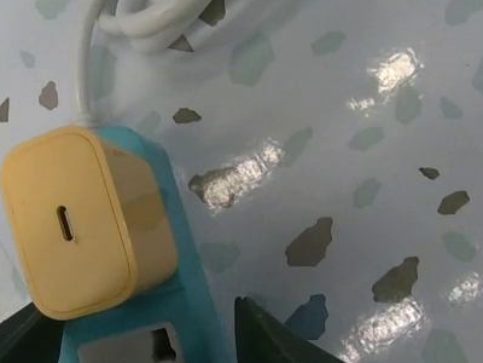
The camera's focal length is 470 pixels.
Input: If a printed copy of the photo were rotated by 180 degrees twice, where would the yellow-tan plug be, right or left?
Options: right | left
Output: left
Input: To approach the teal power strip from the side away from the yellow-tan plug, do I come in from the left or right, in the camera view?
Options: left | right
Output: right
